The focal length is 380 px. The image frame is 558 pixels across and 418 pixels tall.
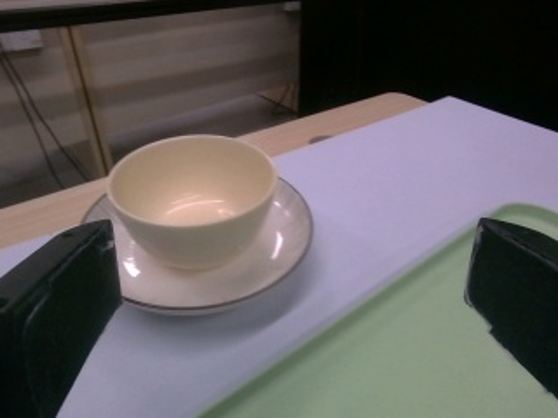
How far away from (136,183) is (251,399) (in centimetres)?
17.5

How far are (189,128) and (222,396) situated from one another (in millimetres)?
1500

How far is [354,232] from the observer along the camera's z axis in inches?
13.13

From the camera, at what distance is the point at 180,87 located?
1.460m

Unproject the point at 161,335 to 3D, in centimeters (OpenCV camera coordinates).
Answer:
(-7.7, 8.2, 24.0)

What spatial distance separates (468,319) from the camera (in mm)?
262

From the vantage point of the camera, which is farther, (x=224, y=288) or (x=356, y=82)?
(x=356, y=82)

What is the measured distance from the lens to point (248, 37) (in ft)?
5.025

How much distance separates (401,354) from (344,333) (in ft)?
0.118

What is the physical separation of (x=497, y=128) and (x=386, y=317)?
1.278ft

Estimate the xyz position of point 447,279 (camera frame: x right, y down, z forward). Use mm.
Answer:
(125, 53, 291)

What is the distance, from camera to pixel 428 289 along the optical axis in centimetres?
28.1

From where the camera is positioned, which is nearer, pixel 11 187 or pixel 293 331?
pixel 293 331

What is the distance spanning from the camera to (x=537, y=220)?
355mm

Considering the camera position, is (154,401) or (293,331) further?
(293,331)

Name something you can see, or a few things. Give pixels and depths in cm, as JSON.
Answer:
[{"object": "bowl", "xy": [190, 197], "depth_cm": 33.6}]

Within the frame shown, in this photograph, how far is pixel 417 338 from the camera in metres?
0.248

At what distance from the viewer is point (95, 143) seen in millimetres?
1318
